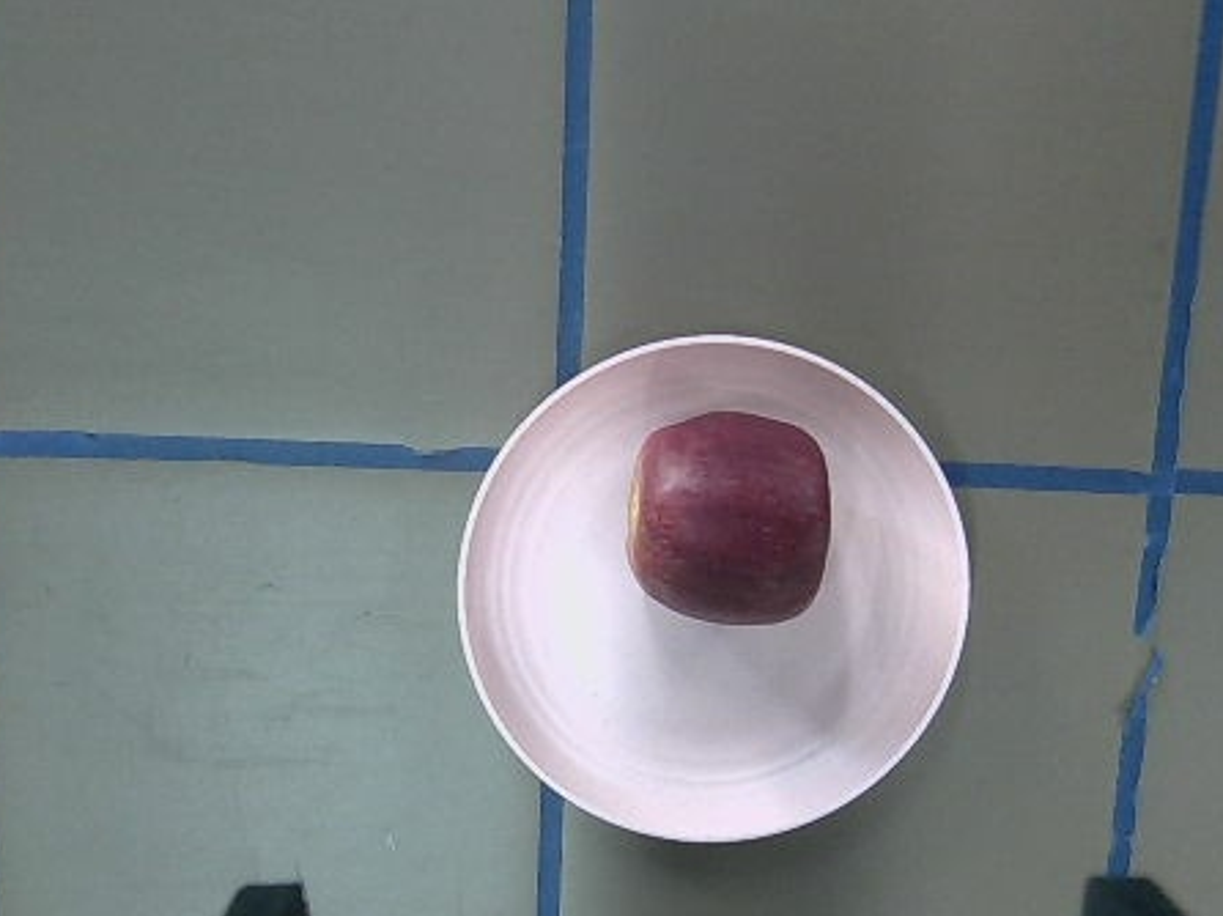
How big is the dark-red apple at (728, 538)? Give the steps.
Physical size: about 7.4 cm
Edges: (728, 412), (728, 623)
Size in pixels = 623 - 412 = 211 px
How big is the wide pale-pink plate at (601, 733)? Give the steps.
Physical size: about 19.7 cm
Edges: (459, 588), (972, 588)
Size in pixels = 972 - 459 = 513 px
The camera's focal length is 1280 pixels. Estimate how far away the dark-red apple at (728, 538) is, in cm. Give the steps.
Distance = focal length * physical size / size in pixels = 1280 * 7.4 / 211 = 44.9 cm
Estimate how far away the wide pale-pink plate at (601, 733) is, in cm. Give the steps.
Distance = focal length * physical size / size in pixels = 1280 * 19.7 / 513 = 49.2 cm
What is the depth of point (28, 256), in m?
0.50
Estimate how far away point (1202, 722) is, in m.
0.53
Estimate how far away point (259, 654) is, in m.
0.52
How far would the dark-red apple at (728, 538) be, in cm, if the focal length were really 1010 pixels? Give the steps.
Distance = focal length * physical size / size in pixels = 1010 * 7.4 / 211 = 35.4 cm
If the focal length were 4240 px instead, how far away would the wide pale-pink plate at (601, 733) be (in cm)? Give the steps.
Distance = focal length * physical size / size in pixels = 4240 * 19.7 / 513 = 162.8 cm
